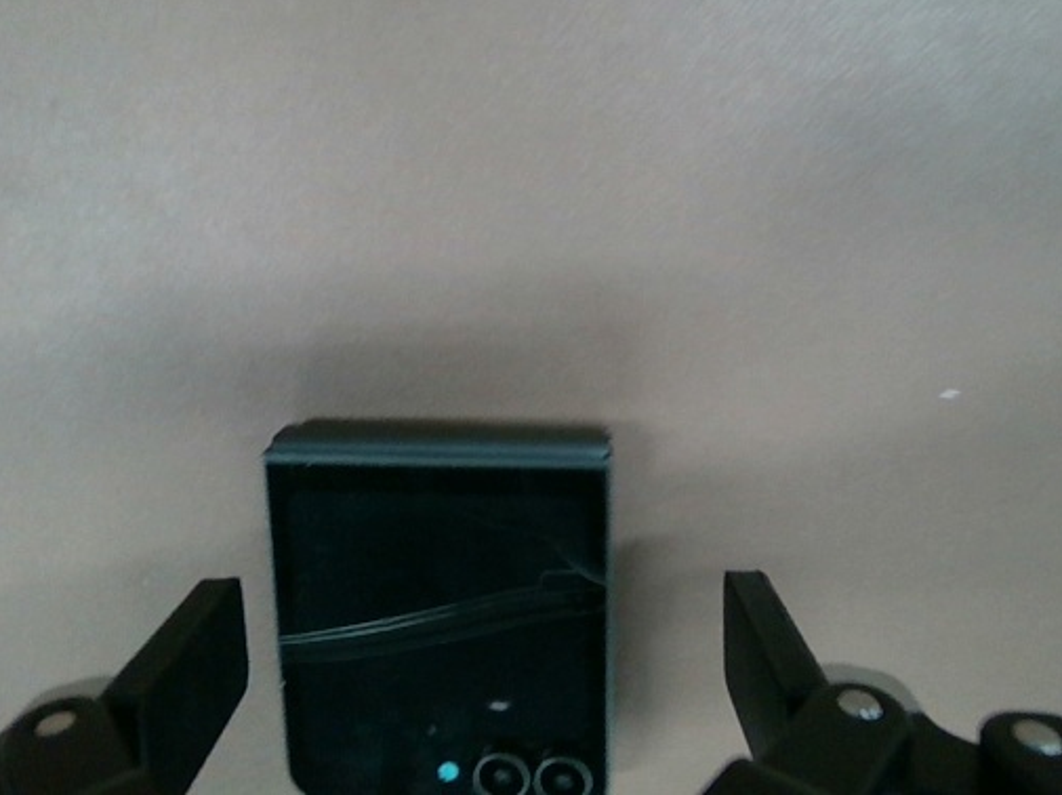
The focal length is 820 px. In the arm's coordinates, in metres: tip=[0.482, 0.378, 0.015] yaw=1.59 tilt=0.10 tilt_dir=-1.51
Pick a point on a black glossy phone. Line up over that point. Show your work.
Black glossy phone: at (438, 598)
Going straight down, the gripper lands at: (485, 589)
Gap right in the image ≈ -0.010 m
Gap up in the image ≈ -0.003 m
Image right, in the arm's axes = (cos(yaw), sin(yaw)) = (cos(1.59), sin(1.59)) = (-0.019, 1.000)
Image up, in the arm's axes = (-sin(yaw), cos(yaw)) = (-1.000, -0.019)
Move = gap right × image right + gap up × image up = -0.010 × (-0.019, 1.000) + (-0.003) × (-1.000, -0.019) = (0.003, -0.010) m
Goal = tip + move = (0.482, 0.378) + (0.003, -0.010) = (0.485, 0.368) m
Length of the move = √(0.003² + (-0.010)²) = 0.010 m
Lined up before the move (within 0.02 m)? 0.010 < 0.02, so yes
